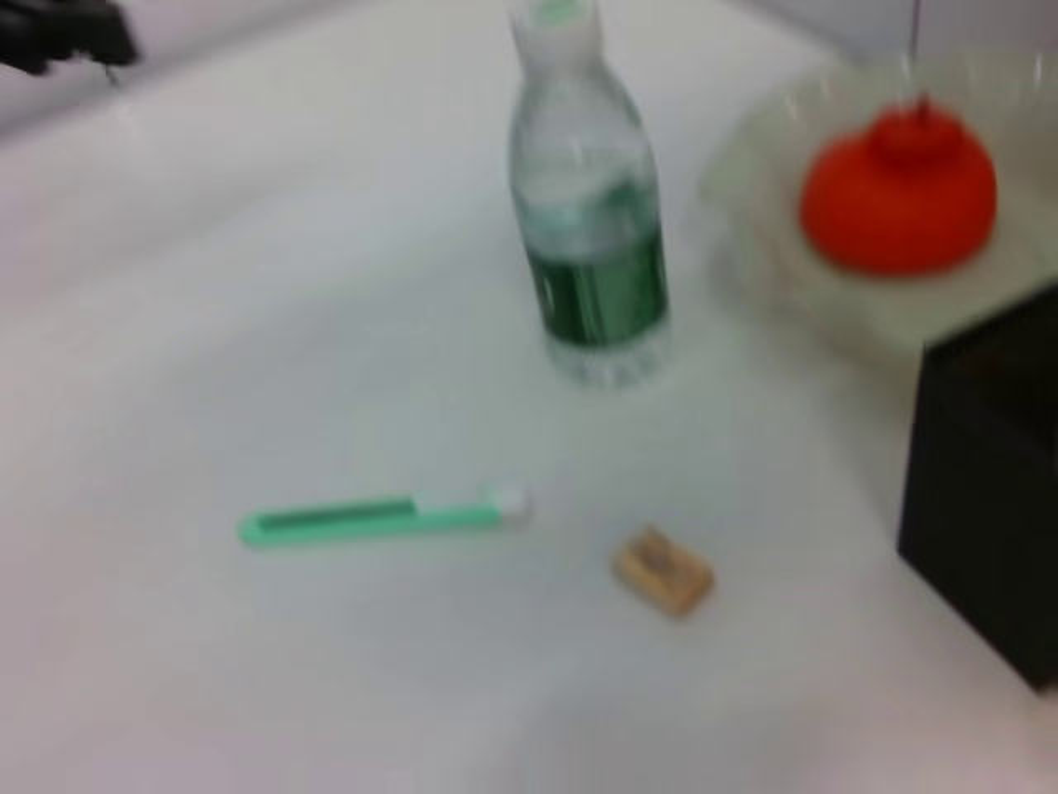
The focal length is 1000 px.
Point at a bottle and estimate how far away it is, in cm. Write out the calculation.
Position in the image: (590, 232)
Edge pixels: (512, 199), (657, 186)
Span in pixels = √((657 − 512)² + (199 − 186)²) = 146 px
Actual span ≈ 5.8 cm
Depth = focal length × actual span / span in pixels = 1000 × 5.8 / 146 = 39.7 cm
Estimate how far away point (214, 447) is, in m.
0.480
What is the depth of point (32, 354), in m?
0.559
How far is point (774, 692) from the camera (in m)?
0.345
